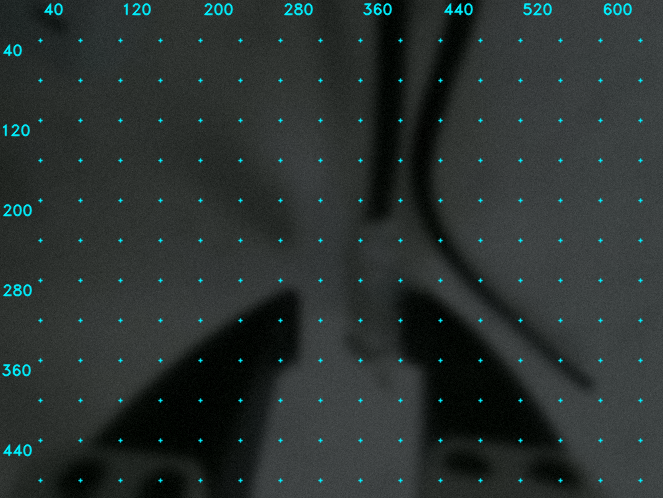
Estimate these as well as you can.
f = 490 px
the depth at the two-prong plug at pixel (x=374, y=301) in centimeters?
Somewhere near 12.7 cm.
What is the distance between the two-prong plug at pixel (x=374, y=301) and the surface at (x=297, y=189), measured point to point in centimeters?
~3.5 cm
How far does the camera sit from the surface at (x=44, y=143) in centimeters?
It's 11.8 cm away.
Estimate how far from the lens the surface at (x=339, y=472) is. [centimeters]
It's about 17.4 cm away.
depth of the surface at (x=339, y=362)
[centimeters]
14.8 cm or so.
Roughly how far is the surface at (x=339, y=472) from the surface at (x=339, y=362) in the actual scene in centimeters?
5.2 cm
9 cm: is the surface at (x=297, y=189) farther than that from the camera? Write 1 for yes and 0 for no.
1
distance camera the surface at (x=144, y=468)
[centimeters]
7.2 cm, roughly.
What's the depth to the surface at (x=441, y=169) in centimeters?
About 11.4 cm from the camera.
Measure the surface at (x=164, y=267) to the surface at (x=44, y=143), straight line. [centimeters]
It comes to 4.1 cm.
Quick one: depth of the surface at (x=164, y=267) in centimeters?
I'd say 13.4 cm.
